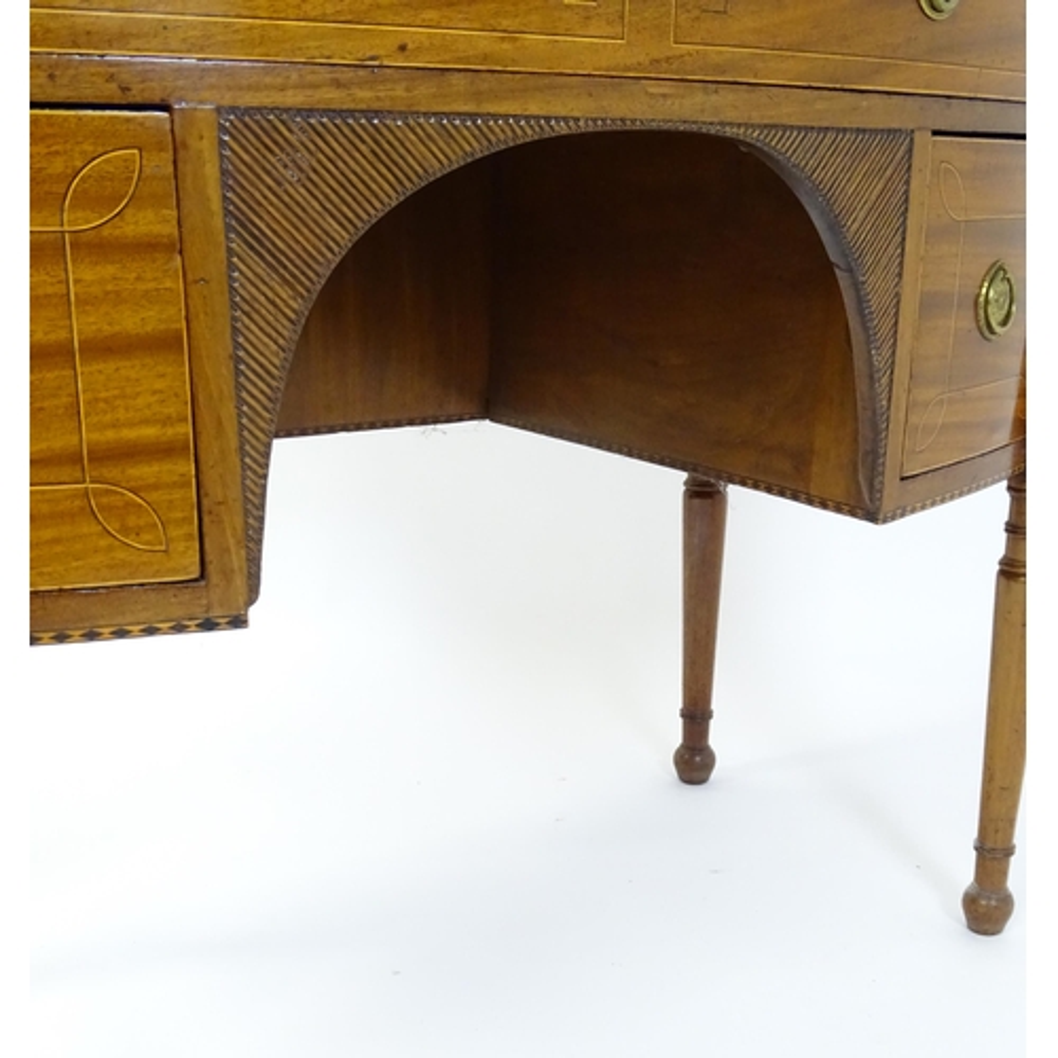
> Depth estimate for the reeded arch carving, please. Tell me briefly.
Roughly 146 centimetres.
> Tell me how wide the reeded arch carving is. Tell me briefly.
It's about 43 centimetres across.
